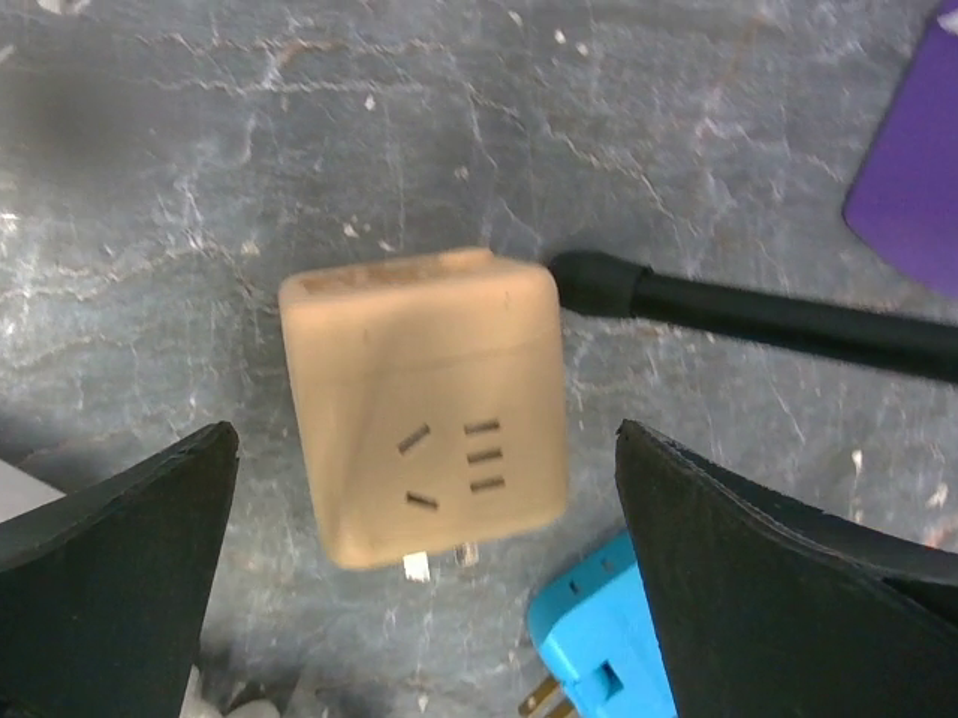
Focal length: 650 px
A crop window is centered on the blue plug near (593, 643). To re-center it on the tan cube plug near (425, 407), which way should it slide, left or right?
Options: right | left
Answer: left
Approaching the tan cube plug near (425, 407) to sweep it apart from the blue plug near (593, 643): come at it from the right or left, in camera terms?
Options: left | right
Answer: right
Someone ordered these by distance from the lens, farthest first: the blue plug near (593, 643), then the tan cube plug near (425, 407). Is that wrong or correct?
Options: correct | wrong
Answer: correct
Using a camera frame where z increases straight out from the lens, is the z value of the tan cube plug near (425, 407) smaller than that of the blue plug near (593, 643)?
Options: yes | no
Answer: yes
